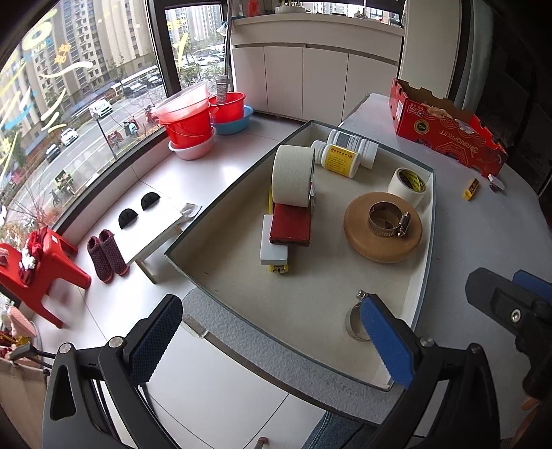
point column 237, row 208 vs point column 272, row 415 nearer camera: point column 237, row 208
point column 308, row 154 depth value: 16.9 cm
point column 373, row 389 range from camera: 12.6 cm
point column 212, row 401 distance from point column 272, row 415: 19.9 cm
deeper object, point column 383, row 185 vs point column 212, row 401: point column 212, row 401
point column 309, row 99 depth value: 117.2 cm
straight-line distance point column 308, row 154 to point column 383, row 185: 14.5 cm
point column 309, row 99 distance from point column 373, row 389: 147.3 cm
